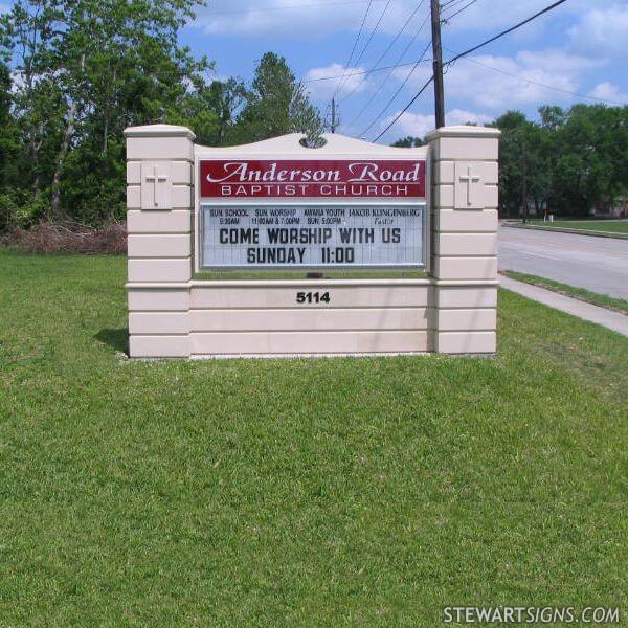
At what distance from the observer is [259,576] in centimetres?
457

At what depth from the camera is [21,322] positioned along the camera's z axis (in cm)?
1057

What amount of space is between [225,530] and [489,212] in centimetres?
454

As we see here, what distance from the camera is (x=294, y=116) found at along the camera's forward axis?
4288cm

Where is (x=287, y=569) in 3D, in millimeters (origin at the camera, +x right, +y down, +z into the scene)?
(-142, 1359, 4633)

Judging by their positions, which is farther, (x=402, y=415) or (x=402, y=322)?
(x=402, y=322)

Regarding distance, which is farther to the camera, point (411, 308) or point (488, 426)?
point (411, 308)

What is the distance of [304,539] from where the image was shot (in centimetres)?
500

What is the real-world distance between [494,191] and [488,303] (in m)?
1.09

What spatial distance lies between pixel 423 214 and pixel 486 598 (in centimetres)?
486

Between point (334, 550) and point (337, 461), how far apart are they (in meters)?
1.19

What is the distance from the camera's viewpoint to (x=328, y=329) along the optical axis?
8.58m

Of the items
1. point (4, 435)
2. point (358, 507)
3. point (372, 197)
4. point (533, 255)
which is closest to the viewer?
point (358, 507)

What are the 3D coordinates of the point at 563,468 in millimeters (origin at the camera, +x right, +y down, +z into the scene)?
(1706, 1055, 5961)

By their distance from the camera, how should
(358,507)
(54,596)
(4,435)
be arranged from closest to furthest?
1. (54,596)
2. (358,507)
3. (4,435)

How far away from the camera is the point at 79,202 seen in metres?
33.1

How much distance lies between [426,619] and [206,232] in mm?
5118

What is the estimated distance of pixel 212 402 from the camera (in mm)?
6969

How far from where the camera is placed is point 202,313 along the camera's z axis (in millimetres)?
8484

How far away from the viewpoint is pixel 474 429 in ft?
21.5

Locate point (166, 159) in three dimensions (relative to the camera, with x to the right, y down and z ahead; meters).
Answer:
(-1.38, -1.44, 8.16)

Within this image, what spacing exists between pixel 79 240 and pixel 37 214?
14.7 ft

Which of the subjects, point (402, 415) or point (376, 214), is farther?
point (376, 214)
